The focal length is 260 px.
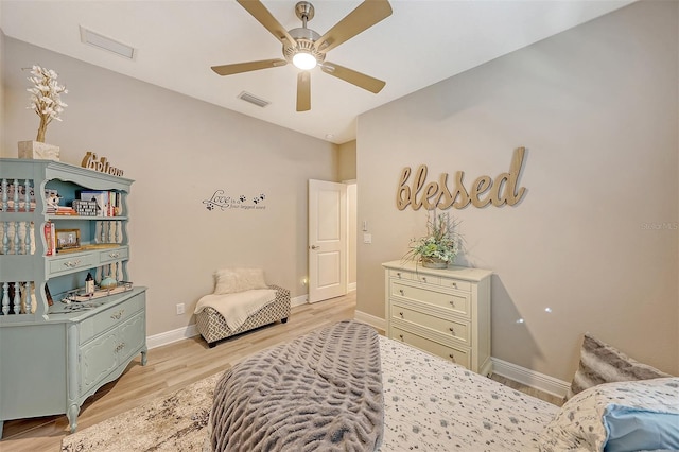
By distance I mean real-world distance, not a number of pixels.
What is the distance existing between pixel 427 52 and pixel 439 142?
839mm

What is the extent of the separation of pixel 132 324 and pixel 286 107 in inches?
109

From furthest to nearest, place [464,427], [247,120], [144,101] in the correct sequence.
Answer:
[247,120]
[144,101]
[464,427]

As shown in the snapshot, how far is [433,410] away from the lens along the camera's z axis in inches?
43.2

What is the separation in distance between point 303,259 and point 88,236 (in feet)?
8.33

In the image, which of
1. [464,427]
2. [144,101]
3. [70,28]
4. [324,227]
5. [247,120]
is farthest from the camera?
[324,227]

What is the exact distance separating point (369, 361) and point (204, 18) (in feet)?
8.20

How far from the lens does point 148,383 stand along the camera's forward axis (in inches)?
84.4

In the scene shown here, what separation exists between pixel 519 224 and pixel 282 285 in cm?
310

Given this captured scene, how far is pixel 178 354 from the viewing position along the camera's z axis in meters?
2.60

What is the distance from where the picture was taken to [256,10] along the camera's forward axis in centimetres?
138

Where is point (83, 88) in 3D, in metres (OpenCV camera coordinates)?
(-2.33, -1.25, 2.32)

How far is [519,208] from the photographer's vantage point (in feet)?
7.15

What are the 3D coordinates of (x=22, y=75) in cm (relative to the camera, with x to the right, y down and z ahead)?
(-258, -122, 208)

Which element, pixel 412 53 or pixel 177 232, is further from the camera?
pixel 177 232

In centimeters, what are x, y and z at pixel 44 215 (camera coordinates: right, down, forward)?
(-189, -6, 163)

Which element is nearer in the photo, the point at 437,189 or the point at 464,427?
the point at 464,427

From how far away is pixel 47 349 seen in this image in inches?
64.2

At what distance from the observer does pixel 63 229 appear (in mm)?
2100

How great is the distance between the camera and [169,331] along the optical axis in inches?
112

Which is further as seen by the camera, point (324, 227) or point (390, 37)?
point (324, 227)

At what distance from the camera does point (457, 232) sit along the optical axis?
2555 millimetres

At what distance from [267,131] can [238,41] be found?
1639 millimetres
